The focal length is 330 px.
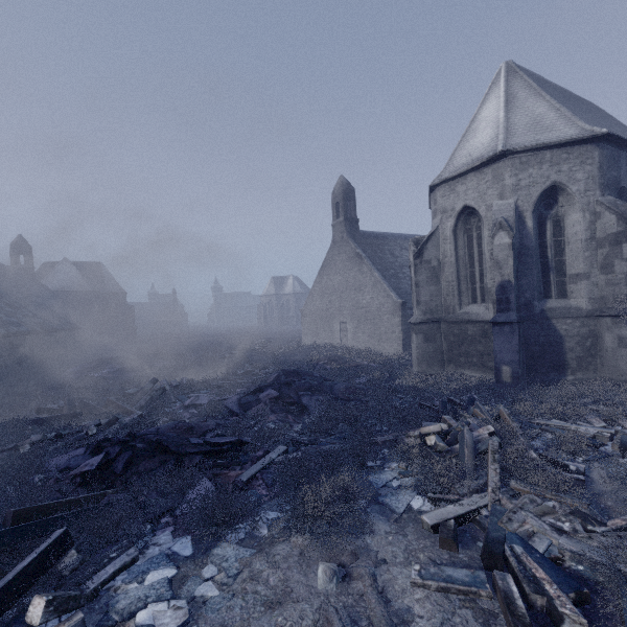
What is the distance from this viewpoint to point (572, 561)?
347 cm

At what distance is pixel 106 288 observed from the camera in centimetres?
4826

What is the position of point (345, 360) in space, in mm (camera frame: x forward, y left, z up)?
(16375, -1579, -2304)

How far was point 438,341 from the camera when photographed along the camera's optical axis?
508 inches

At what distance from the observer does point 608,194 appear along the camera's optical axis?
405 inches

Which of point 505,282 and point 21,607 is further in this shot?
point 505,282

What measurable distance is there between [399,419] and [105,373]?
18.4 metres

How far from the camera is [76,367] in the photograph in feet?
72.0

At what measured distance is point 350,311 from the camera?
2457cm

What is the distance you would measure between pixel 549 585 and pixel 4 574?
5.55 metres

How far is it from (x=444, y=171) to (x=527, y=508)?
11.9 metres

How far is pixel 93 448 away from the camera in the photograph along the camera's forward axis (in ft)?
20.9

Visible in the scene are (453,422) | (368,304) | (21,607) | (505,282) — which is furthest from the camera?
(368,304)

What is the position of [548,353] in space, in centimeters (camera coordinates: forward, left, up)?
(1044, -742, -128)

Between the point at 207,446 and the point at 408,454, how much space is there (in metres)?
3.81

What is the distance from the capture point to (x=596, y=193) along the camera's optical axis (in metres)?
10.1

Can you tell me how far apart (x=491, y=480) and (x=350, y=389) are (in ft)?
19.5

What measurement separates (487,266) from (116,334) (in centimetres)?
4963

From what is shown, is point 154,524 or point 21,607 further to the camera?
point 154,524

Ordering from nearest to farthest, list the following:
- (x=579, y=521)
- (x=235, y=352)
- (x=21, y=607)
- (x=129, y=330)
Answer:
1. (x=21, y=607)
2. (x=579, y=521)
3. (x=235, y=352)
4. (x=129, y=330)

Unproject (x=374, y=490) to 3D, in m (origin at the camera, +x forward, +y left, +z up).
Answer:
(4.80, -0.89, -2.58)

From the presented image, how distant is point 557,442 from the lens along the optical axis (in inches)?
246

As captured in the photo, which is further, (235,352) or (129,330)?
(129,330)
